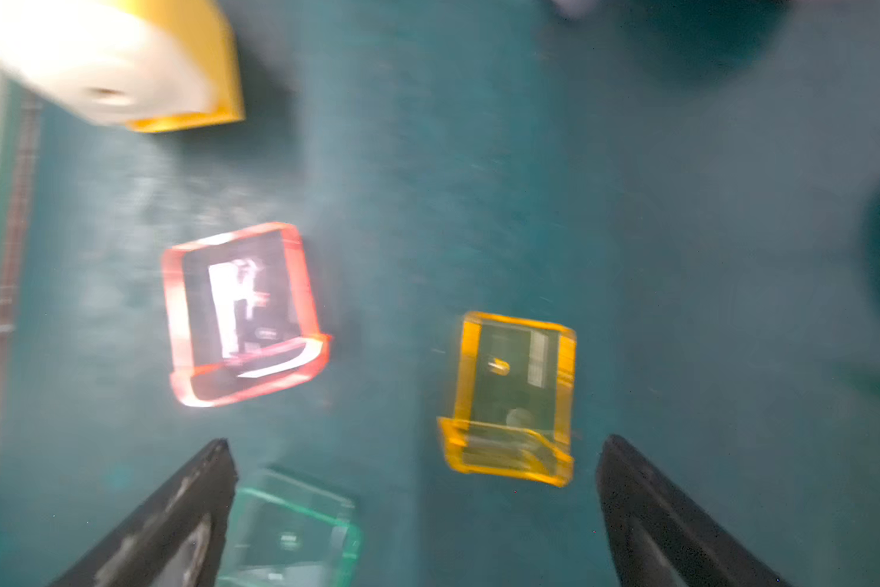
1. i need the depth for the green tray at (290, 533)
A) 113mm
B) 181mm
B) 181mm
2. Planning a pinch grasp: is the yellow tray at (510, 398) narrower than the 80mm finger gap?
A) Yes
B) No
A) Yes
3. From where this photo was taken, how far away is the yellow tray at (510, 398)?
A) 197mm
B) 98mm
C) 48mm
A) 197mm
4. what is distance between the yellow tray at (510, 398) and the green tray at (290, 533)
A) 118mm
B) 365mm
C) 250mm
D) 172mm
A) 118mm
